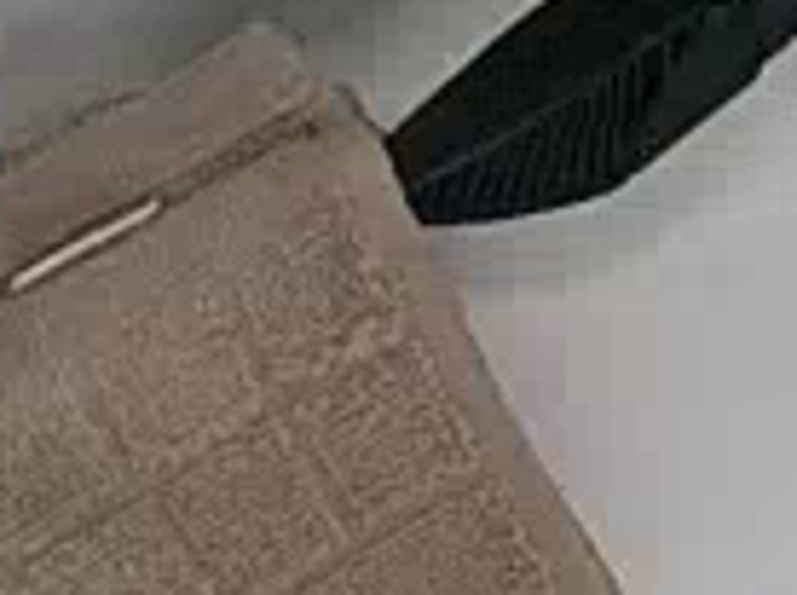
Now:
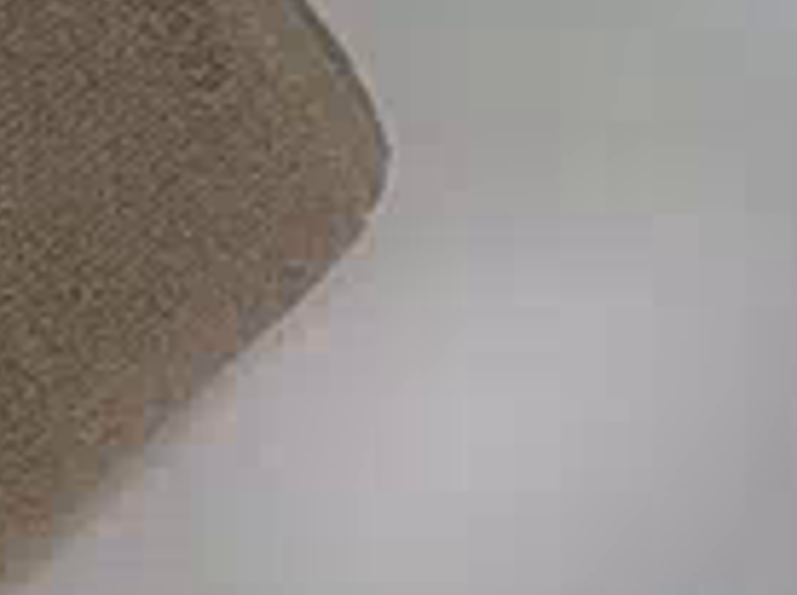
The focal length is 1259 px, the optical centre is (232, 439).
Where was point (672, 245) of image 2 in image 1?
out of view
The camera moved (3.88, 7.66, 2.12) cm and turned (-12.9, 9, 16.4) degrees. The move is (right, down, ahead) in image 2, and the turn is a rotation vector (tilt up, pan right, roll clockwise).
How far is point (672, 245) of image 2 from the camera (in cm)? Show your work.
Match in image 1: out of view, so can't triangulate
Depth by eye ≈ 39.3 cm
